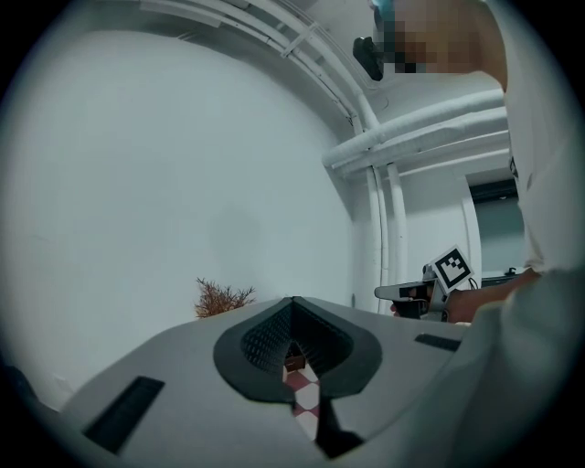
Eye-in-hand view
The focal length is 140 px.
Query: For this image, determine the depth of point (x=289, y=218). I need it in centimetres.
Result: 81.7 cm
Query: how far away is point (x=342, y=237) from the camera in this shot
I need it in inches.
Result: 47.6 in
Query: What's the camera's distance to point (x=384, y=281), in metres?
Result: 0.893 m
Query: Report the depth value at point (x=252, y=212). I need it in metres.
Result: 0.664 m
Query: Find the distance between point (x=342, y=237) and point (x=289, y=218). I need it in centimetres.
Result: 62.6 cm
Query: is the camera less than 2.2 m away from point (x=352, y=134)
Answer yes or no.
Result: yes
